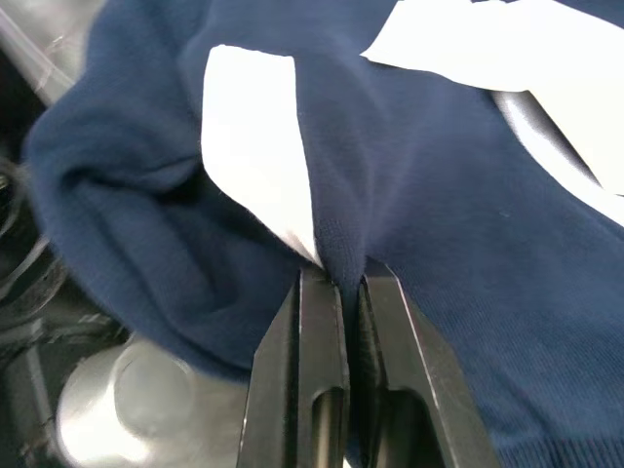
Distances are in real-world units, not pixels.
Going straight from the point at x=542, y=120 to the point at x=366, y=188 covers 8.7 centimetres.
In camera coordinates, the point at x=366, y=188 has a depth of 9.8 centimetres.
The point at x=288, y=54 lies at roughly 13.0 centimetres from the camera.
